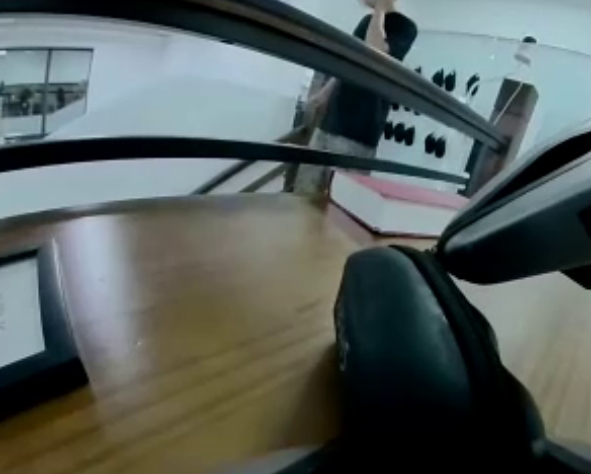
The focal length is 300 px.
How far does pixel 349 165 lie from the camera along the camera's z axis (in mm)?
690

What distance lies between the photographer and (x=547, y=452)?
0.192 ft

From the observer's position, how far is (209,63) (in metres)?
1.99

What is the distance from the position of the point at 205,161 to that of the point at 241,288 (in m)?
1.89

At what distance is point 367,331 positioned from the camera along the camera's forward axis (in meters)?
0.10

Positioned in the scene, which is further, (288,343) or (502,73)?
(502,73)

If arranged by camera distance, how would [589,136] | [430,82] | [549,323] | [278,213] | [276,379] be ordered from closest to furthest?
[589,136] < [276,379] < [549,323] < [278,213] < [430,82]

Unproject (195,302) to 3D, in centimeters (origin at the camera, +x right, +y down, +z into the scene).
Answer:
(-6.6, 4.0, 20.7)

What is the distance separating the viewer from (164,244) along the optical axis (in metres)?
0.28

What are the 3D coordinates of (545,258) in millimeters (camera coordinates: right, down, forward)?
(80, 4, 77)

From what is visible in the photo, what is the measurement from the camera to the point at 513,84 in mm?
1044

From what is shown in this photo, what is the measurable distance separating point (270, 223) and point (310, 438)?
270mm

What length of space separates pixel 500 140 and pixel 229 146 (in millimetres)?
1094

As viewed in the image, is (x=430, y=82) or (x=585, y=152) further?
(x=430, y=82)

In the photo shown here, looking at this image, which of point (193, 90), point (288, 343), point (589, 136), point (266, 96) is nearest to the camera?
point (589, 136)

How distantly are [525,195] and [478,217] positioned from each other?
0.065 feet

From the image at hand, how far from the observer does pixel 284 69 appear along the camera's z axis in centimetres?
257.3

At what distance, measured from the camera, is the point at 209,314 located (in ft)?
0.64

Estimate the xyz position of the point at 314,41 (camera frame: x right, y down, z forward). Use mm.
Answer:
(9, -320, 495)

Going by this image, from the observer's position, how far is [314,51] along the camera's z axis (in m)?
0.51

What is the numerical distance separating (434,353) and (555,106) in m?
3.43

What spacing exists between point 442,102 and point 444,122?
0.09m

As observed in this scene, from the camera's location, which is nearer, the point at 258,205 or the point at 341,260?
the point at 341,260
